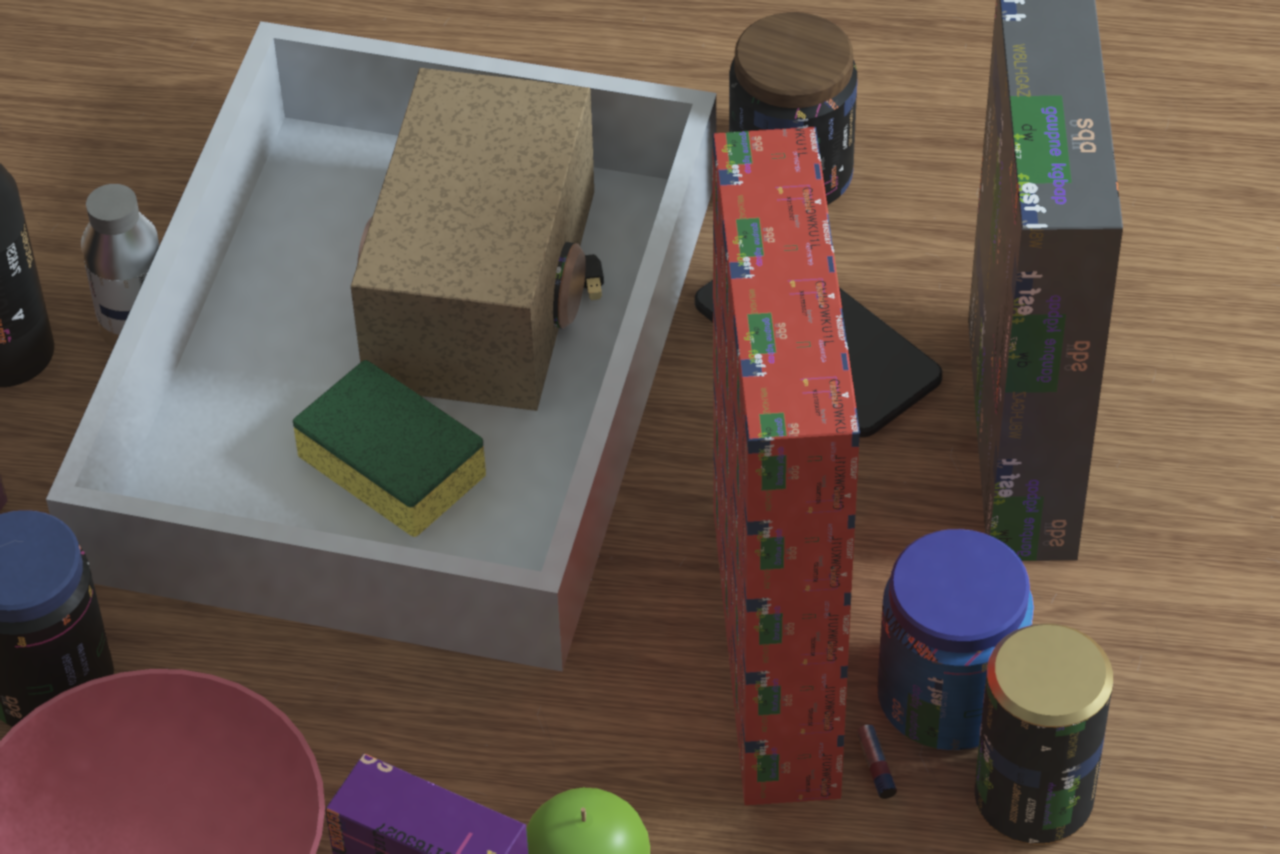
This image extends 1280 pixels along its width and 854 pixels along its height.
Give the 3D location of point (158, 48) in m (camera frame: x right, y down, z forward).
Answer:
(-0.323, -0.254, 2.223)

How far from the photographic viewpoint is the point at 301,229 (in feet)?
6.93

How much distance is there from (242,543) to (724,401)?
0.980ft

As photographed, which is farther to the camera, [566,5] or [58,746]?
[566,5]

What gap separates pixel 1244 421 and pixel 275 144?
64.8 cm

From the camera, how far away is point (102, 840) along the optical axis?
1.82 metres

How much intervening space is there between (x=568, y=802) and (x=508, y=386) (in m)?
0.33

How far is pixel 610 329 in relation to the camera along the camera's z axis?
2053 millimetres

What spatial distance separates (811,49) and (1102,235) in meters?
0.38

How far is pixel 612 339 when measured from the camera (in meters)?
2.05

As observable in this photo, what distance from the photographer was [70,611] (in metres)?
1.80

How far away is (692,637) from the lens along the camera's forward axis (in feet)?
6.25

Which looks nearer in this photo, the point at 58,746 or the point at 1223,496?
the point at 58,746

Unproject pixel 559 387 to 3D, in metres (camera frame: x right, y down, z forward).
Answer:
(-0.049, -0.024, 2.024)

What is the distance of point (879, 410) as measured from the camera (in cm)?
200.0

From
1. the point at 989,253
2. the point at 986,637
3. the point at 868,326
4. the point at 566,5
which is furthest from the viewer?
the point at 566,5

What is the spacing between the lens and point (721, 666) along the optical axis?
6.210ft

